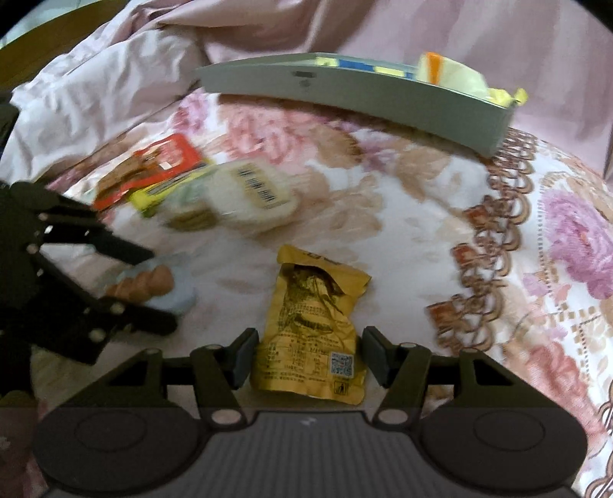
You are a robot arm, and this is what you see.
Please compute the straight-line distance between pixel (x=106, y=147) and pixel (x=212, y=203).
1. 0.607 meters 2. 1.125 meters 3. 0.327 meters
3
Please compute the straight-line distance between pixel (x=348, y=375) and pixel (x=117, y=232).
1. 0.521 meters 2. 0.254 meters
2
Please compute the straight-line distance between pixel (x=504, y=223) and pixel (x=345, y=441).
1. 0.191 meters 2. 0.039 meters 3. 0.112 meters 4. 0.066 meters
1
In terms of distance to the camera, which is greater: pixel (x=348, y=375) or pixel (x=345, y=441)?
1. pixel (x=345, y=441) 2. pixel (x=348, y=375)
2
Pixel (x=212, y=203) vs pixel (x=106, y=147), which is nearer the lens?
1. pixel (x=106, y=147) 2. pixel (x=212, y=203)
2
